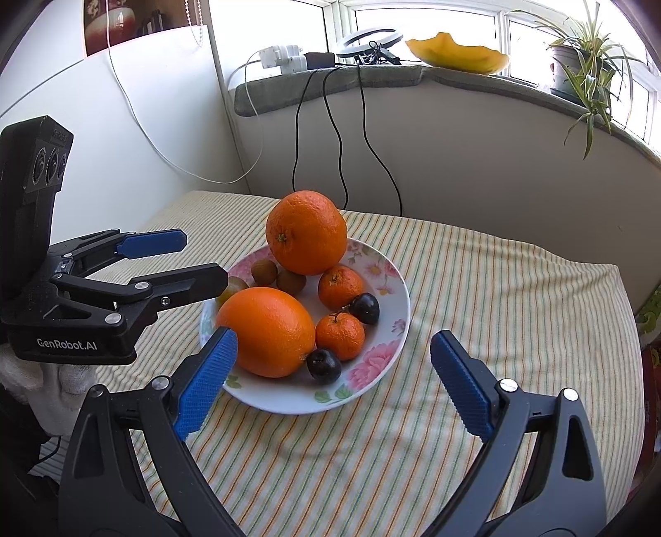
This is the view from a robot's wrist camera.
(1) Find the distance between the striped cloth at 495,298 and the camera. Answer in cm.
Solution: 21.2 centimeters
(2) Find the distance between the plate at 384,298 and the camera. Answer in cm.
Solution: 20.6 centimeters
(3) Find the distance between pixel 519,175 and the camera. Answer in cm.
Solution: 31.4 centimeters
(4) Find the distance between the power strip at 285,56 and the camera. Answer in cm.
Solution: 37.0 centimeters
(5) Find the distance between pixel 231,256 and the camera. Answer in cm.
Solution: 31.2 centimeters
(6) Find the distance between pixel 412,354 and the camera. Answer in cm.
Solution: 19.1 centimeters
